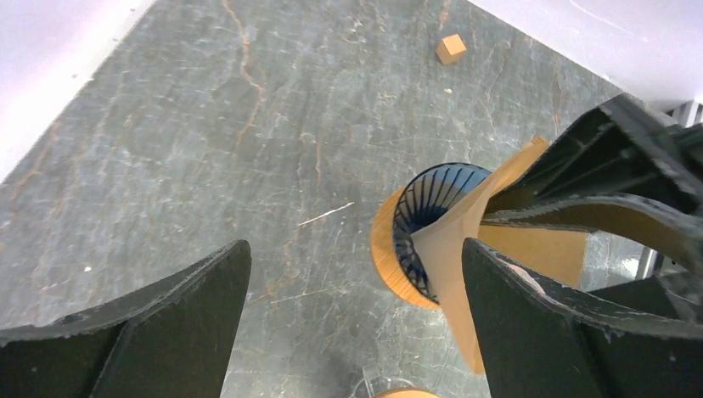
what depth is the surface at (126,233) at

39.1 cm

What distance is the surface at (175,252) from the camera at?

39.4 cm

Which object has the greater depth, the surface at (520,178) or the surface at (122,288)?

The surface at (122,288)

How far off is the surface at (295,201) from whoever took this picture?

42.4 cm

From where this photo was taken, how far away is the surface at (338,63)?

47.0 cm

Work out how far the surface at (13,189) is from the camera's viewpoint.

38.5 cm

